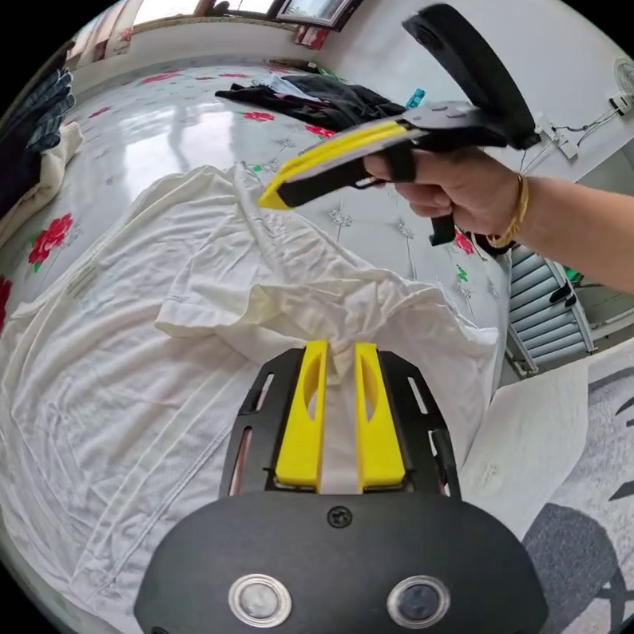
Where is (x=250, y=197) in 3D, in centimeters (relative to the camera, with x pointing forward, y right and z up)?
(31.8, -10.6, 18.5)

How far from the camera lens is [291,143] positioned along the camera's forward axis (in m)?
0.477

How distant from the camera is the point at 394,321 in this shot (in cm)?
29.4

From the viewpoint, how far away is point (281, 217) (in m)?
0.318

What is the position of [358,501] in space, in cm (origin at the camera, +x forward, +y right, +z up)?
(4.3, 0.9, -4.6)

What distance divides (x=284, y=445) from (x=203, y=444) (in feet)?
0.543

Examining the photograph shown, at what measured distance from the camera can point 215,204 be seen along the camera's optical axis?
304 mm

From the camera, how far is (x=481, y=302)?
0.427m

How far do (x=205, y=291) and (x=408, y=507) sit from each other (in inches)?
9.93

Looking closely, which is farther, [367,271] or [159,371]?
[367,271]

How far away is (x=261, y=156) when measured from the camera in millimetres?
411

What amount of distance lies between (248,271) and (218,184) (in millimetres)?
198

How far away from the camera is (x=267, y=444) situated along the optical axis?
0.066 metres

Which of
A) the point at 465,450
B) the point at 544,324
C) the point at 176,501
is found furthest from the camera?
the point at 544,324

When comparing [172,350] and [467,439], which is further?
[467,439]

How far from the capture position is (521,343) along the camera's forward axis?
5.624 ft

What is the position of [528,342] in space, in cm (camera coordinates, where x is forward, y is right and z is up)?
(165.1, 219.1, -20.6)

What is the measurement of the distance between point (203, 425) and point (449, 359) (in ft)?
1.127

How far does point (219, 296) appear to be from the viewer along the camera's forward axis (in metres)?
0.233

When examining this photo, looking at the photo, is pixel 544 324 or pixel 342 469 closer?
pixel 342 469

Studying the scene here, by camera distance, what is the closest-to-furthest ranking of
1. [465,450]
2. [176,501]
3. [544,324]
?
1. [176,501]
2. [465,450]
3. [544,324]

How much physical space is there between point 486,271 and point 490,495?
561mm

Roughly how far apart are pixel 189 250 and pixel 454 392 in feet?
1.371
